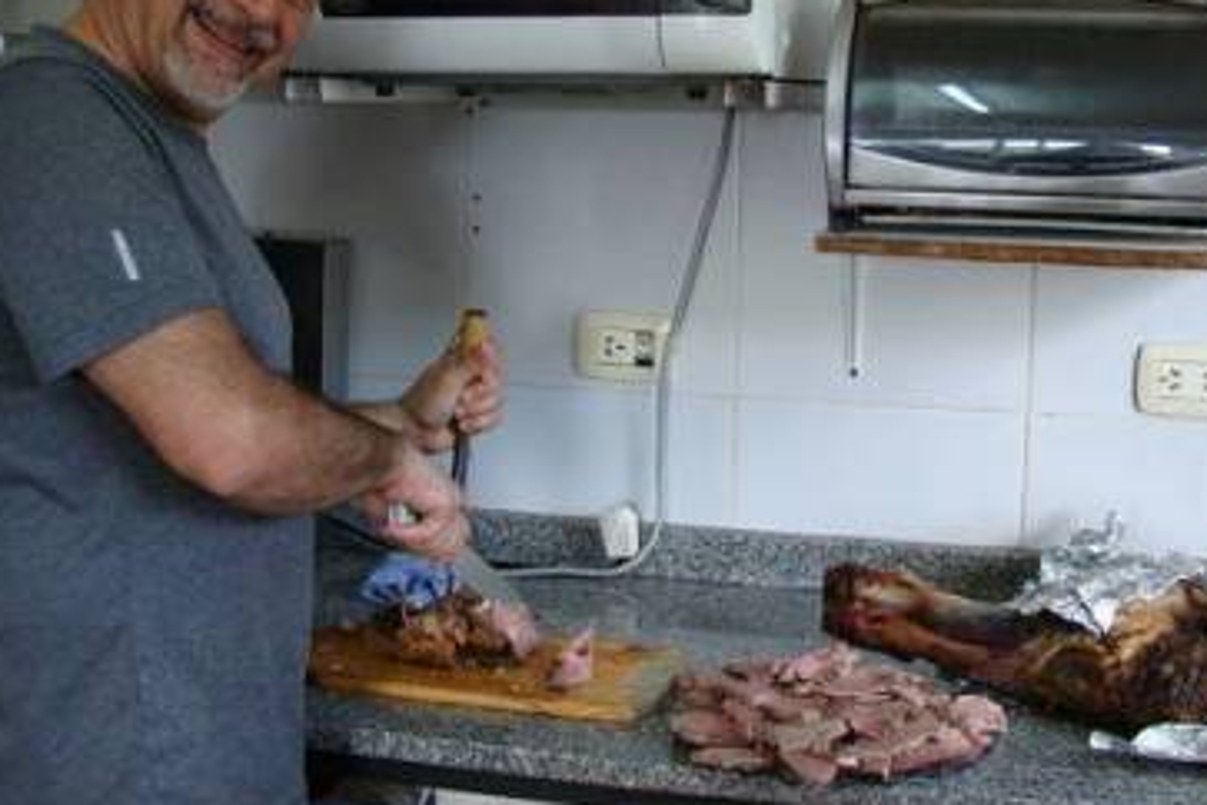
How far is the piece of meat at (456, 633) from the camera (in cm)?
161.7
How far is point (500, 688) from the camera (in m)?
1.560
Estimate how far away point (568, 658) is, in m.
1.545
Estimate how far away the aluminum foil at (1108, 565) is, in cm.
162.8
